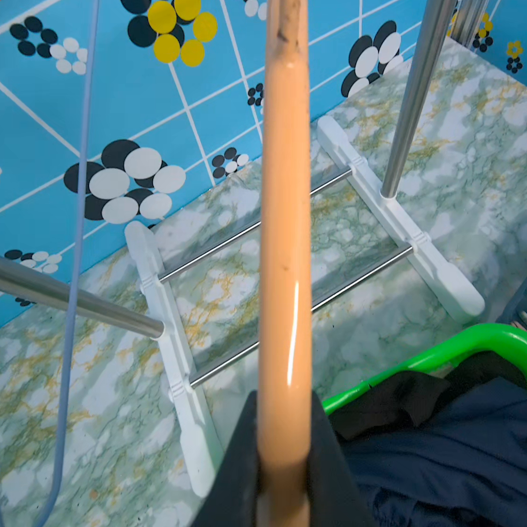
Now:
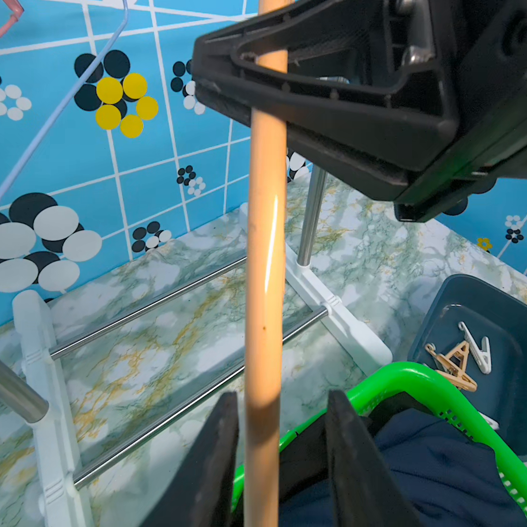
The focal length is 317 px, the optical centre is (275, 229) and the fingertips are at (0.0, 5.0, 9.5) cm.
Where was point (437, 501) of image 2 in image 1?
[512, 482]
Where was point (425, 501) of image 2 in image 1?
[498, 479]
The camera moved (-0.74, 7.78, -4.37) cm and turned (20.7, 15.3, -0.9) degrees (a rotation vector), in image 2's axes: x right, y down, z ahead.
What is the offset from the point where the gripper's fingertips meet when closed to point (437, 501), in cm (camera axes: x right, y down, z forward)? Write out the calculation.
Match in image 1: (512, 482)
Lens distortion: small
With the camera's turn undone = (512, 482) rotated by (-20.7, -15.3, 0.9) degrees = (465, 675)
Disparity in y = 675 - 501 = 174 px
Pixels from centre = 675 - 229 = 446 px
Depth = (focal length × move down - pixels from centre × move ahead) / disparity = (317 × 7.78 - 446 × (-4.37)) / 174 = (2466.26 - (-1949.02)) / 174 = 4415.28 / 174 = 25.4 cm
Right of the camera ≈ 12.9 cm
Down from the camera ≈ 20.5 cm
From the fingertips = (right, down, depth) - fingertips = (12.9, 20.5, 25.4) - (0.0, 5.0, 9.5) = (12.9, 15.5, 15.9) cm
Between the fingers? no
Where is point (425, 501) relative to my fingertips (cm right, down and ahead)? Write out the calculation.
Match in image 1: (498, 479)
Lens distortion: small
With the camera's turn undone = (498, 479) rotated by (-20.7, -15.3, 0.9) degrees = (450, 675)
Disparity in y = 675 - 501 = 174 px
Pixels from centre = 675 - 229 = 446 px
Depth = (focal length × move down - pixels from centre × move ahead) / disparity = (317 × 7.78 - 446 × (-4.37)) / 174 = (2466.26 - (-1949.02)) / 174 = 4415.28 / 174 = 25.4 cm
Right of the camera ≈ 11.9 cm
Down from the camera ≈ 20.5 cm
From the fingertips = (right, down, depth) - fingertips = (11.9, 20.5, 25.4) - (0.0, 5.0, 9.5) = (11.9, 15.5, 15.9) cm
Between the fingers? no
